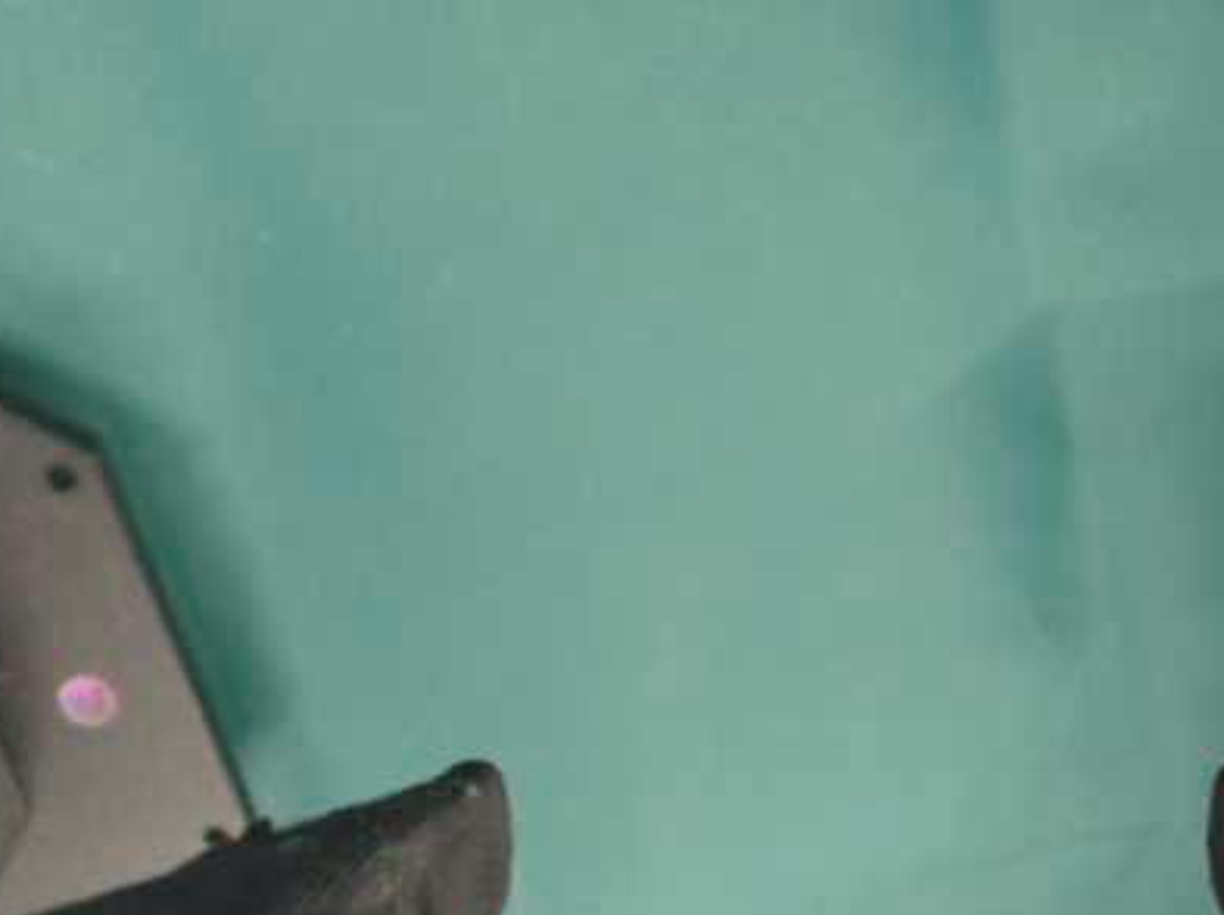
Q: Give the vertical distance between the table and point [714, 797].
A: about 0.0cm
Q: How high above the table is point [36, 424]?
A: about 1.9cm
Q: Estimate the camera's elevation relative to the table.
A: about 36.8cm
